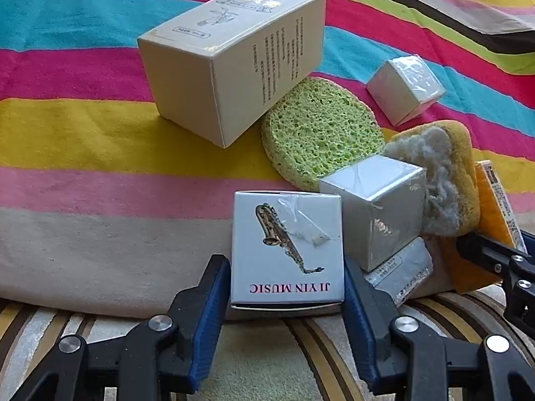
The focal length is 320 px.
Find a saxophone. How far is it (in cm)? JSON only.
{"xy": [283, 239], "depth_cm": 10.5}
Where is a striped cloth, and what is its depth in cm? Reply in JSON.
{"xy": [81, 81], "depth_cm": 15.4}
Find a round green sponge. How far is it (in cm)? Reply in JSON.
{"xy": [318, 132], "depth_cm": 17.7}
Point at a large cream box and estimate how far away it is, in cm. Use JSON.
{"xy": [236, 60], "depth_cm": 12.2}
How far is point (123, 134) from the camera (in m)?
0.152
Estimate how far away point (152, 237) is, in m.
0.138
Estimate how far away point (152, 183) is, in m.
0.148
